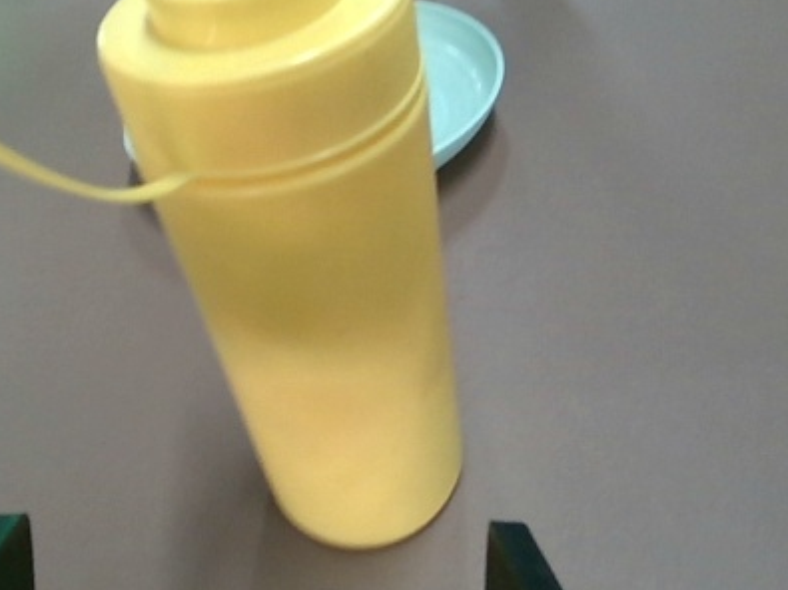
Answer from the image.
Please tell me if, in the camera image, the end effector must shift up or down to be aimed at the yellow squeeze bottle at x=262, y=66. Answer in a sentence.
It has to go up to point at the yellow squeeze bottle.
i need the depth for the yellow squeeze bottle
No need to be exact. Tell me briefly.
Somewhere near 13 cm.
